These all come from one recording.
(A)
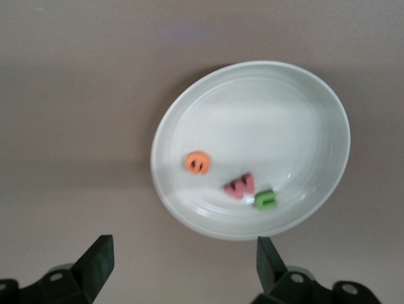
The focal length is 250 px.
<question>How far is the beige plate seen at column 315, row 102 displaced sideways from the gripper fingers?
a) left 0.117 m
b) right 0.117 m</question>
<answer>b) right 0.117 m</answer>
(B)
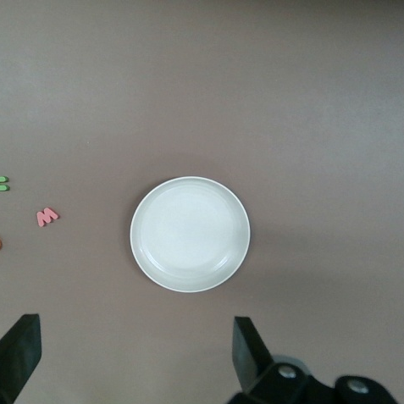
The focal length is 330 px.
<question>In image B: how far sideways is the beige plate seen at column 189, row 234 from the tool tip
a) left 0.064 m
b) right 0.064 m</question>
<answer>b) right 0.064 m</answer>
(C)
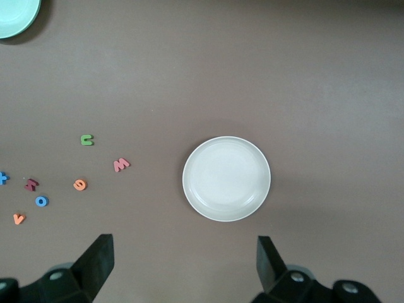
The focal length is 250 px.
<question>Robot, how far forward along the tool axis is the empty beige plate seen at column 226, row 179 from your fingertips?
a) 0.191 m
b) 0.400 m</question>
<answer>b) 0.400 m</answer>
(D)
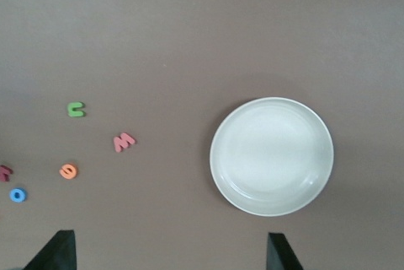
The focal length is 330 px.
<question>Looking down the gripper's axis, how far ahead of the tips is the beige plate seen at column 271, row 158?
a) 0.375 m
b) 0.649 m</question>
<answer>a) 0.375 m</answer>
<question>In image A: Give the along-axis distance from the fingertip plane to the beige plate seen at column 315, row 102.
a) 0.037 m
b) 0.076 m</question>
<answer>b) 0.076 m</answer>
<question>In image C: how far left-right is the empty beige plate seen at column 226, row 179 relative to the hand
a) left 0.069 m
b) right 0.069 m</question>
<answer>b) right 0.069 m</answer>
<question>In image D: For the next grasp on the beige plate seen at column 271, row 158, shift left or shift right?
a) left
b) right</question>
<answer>b) right</answer>
